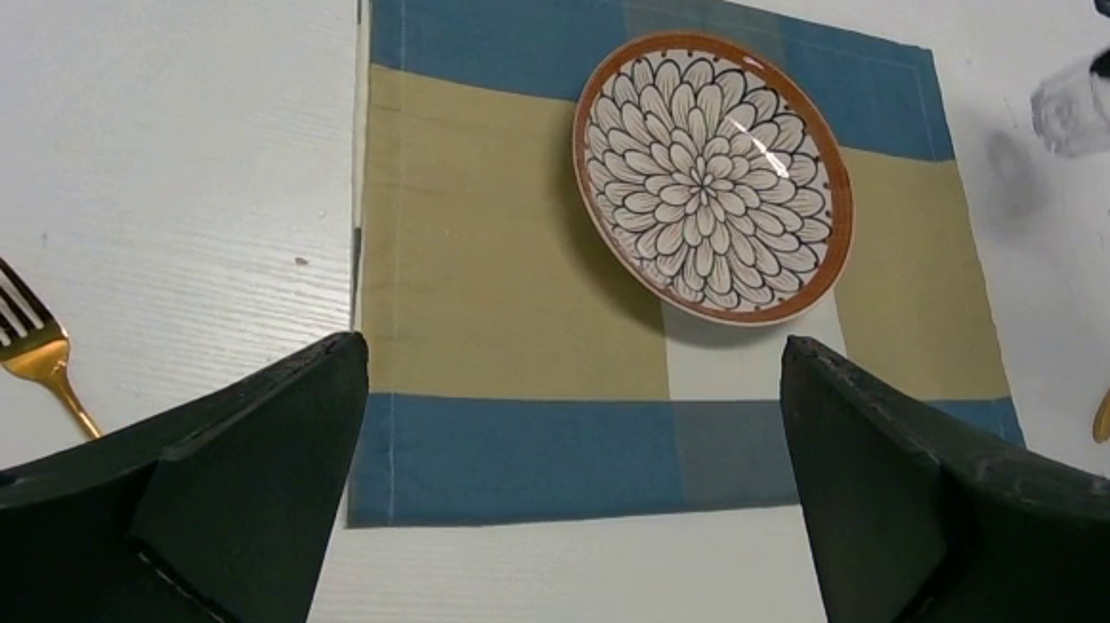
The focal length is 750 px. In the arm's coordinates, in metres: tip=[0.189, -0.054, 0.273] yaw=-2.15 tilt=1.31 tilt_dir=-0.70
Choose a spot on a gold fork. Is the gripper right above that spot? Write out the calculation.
Gold fork: pixel (39, 356)
Where the gripper would land: (370, 485)
Error right in the picture ≈ -0.152 m
Error up in the picture ≈ 0.048 m
Picture right, in the arm's axes = (cos(yaw), sin(yaw)) = (cos(-2.15), sin(-2.15)) = (-0.547, -0.837)
Picture up, in the arm's axes = (-sin(yaw), cos(yaw)) = (0.837, -0.547)
Move = error right * picture right + error up * picture up = -0.152 * (-0.547, -0.837) + 0.048 * (0.837, -0.547) = (0.123, 0.101) m
New position = tip + move = (0.189, -0.054) + (0.123, 0.101) = (0.312, 0.047) m
Length of the move = sqrt(0.123^2 + 0.101^2) = 0.159 m
Lined up (within 0.02 m)? 0.159 >= 0.02, so no
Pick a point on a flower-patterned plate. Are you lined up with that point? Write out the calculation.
Flower-patterned plate: pixel (711, 176)
Where the gripper would land: (370, 485)
Error right in the picture ≈ 0.198 m
Error up in the picture ≈ 0.212 m
Picture right, in the arm's axes = (cos(yaw), sin(yaw)) = (cos(-2.15), sin(-2.15)) = (-0.547, -0.837)
Picture up, in the arm's axes = (-sin(yaw), cos(yaw)) = (0.837, -0.547)
Move = error right * picture right + error up * picture up = 0.198 * (-0.547, -0.837) + 0.212 * (0.837, -0.547) = (0.069, -0.282) m
New position = tip + move = (0.189, -0.054) + (0.069, -0.282) = (0.258, -0.336) m
Length of the move = sqrt(0.069^2 + (-0.282)^2) = 0.290 m
Lined up (within 0.02 m)? 0.290 >= 0.02, so no
